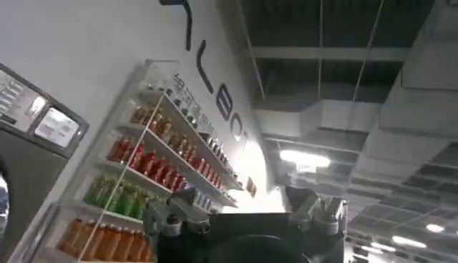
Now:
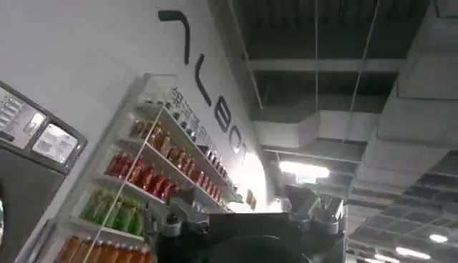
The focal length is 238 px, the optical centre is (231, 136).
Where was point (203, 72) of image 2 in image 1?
[205, 58]
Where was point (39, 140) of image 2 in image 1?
[41, 124]
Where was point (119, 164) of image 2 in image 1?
[121, 150]
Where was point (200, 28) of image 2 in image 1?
[202, 13]
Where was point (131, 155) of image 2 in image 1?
[132, 141]
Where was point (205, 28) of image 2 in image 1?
[207, 13]
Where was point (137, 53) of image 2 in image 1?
[138, 38]
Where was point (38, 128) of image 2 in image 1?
[40, 111]
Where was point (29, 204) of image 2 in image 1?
[33, 186]
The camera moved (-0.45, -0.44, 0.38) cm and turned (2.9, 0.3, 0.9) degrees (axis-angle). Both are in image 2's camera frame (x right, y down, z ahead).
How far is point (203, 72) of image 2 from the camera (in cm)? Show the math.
Same point in image 1: (205, 58)
Lens distortion: small
With the camera's turn undone = (205, 58) rotated by (-2.9, -0.3, -0.9) degrees = (203, 72)
Parallax in x = 203 - 203 = 0 px, too small to triangulate
Estimated depth ≈ 326.6 cm
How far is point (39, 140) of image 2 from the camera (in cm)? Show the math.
Same point in image 1: (41, 124)
Lens distortion: small
With the camera's turn undone = (41, 124) rotated by (-2.9, -0.3, -0.9) degrees = (39, 139)
Parallax in y = 139 - 140 = -1 px, too small to triangulate
Estimated depth ≈ 66.2 cm
